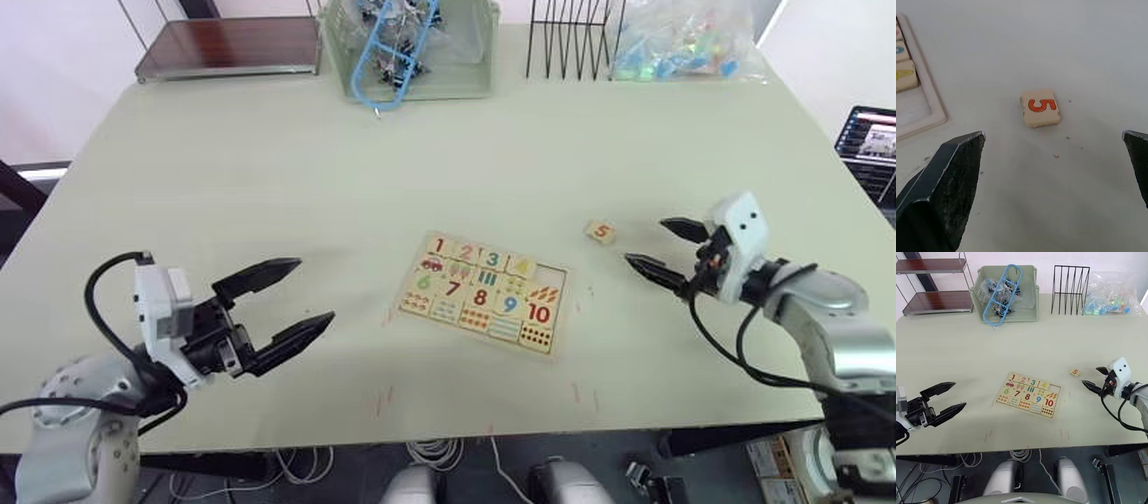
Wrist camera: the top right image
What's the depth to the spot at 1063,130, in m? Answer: 0.145 m
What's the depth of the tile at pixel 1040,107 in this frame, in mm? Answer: 154 mm
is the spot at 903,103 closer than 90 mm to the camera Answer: no
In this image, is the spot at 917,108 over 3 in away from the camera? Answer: yes
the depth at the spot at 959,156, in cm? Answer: 7.3 cm
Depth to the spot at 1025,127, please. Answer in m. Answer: 0.149 m
